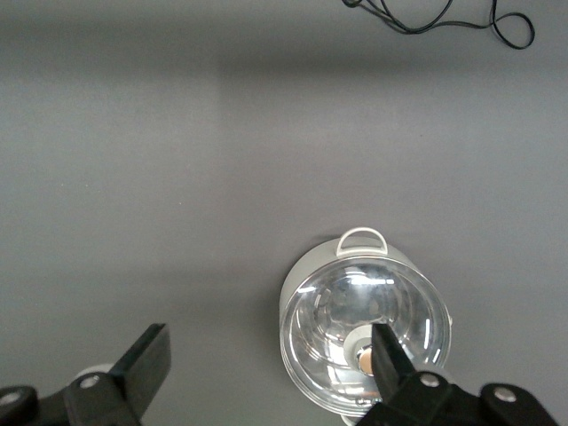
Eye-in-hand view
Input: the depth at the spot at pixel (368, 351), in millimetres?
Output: 425 millimetres
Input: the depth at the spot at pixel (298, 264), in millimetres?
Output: 563 millimetres
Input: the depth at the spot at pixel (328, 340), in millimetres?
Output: 569 millimetres
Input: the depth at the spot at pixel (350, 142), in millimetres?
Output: 575 millimetres
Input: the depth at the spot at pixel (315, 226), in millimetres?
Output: 594 millimetres
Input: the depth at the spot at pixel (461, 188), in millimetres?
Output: 585 millimetres
